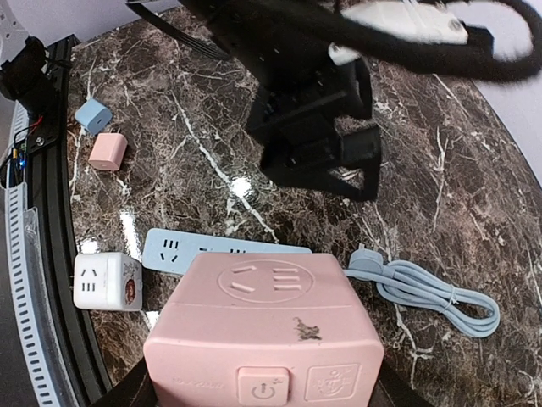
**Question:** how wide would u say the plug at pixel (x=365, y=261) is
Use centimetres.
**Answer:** 2 centimetres.

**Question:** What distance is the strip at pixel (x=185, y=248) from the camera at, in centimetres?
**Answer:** 29 centimetres.

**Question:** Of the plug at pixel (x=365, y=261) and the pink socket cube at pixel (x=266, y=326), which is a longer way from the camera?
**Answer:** The plug.

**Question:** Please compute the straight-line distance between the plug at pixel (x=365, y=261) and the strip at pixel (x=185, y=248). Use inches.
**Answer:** 7 inches.

